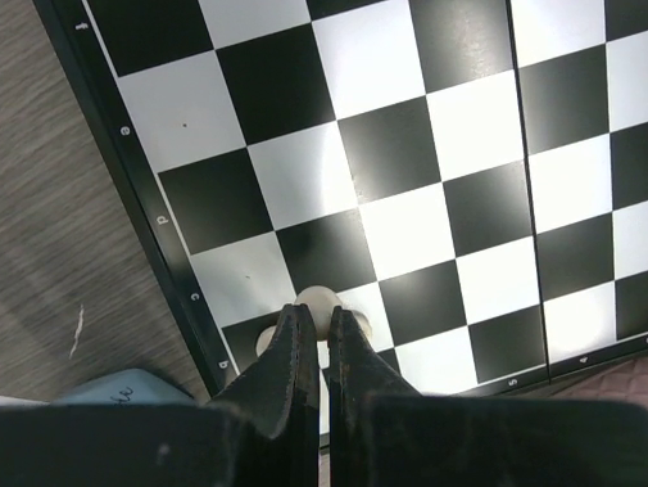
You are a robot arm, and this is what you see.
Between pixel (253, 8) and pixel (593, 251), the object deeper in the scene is pixel (593, 251).
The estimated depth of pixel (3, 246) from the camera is 191 mm.
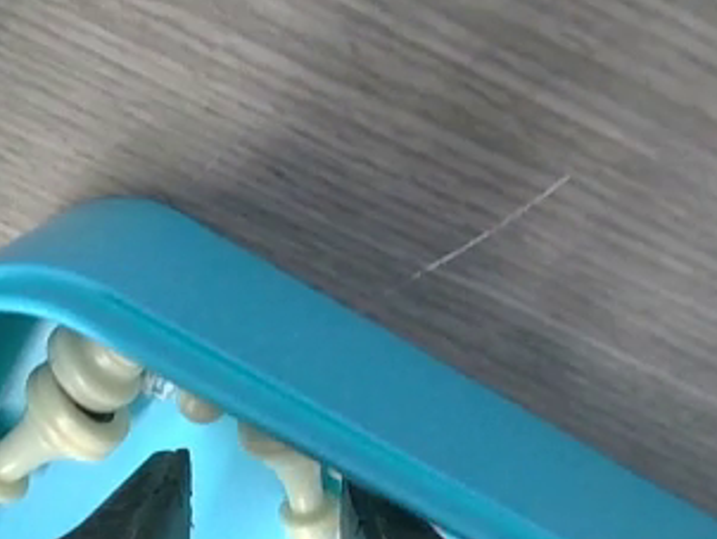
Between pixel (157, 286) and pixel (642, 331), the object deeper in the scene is pixel (642, 331).
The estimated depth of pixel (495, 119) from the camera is 157 mm.
